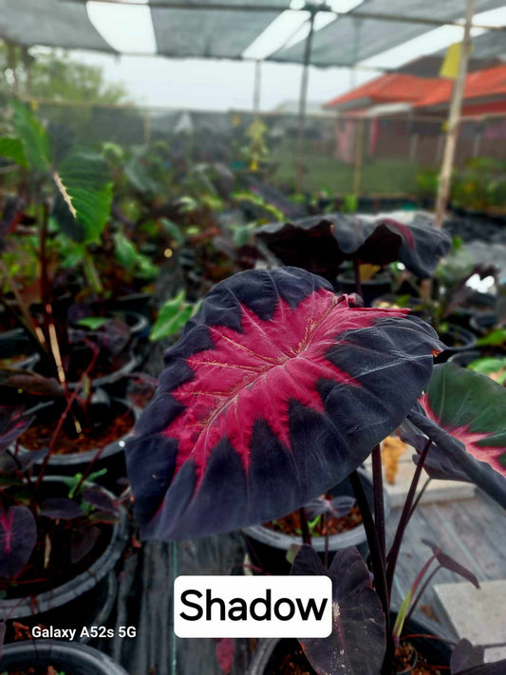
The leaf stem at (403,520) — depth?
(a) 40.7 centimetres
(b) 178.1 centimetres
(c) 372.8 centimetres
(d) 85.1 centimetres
d
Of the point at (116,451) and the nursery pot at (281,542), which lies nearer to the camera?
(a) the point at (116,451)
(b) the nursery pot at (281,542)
b
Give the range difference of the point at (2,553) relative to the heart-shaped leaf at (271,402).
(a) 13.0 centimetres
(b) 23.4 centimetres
b
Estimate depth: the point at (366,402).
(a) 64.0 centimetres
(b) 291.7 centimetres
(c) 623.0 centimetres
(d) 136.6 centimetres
a
